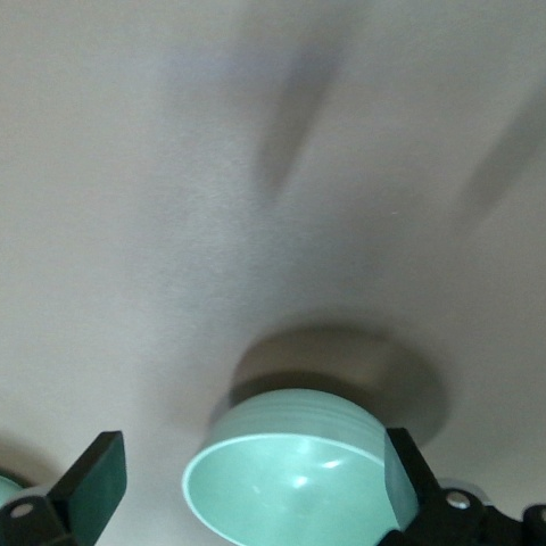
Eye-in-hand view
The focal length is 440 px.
Q: Tell me the along-axis distance from the gripper's tips to the green bowl seen at <287, 472>. Answer in a sentence.
A: It's 12.9 cm.
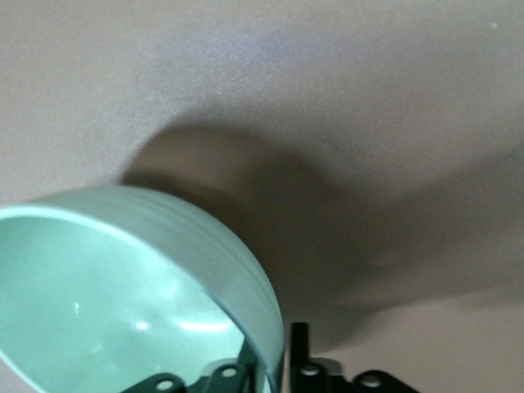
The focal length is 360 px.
Q: Tell me the along-axis distance from the gripper's tips to the green bowl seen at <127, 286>. Answer in a sentence.
A: It's 1.9 cm.
